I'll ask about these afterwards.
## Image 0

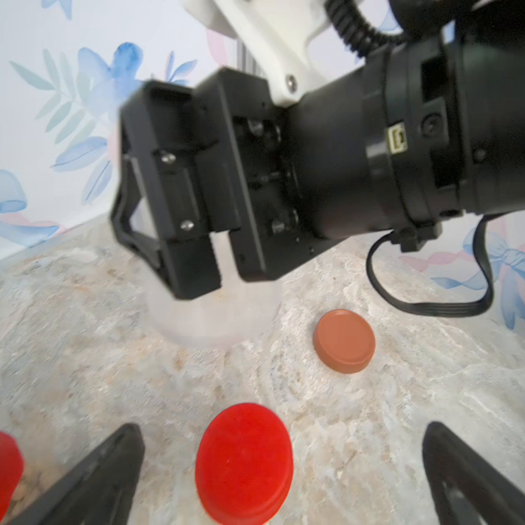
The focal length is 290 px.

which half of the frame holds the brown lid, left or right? right
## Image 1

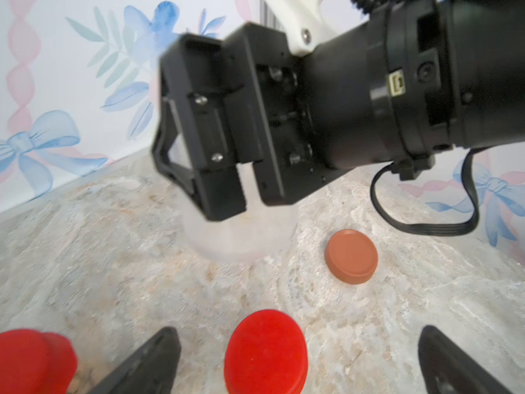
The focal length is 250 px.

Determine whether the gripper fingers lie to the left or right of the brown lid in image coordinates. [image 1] left
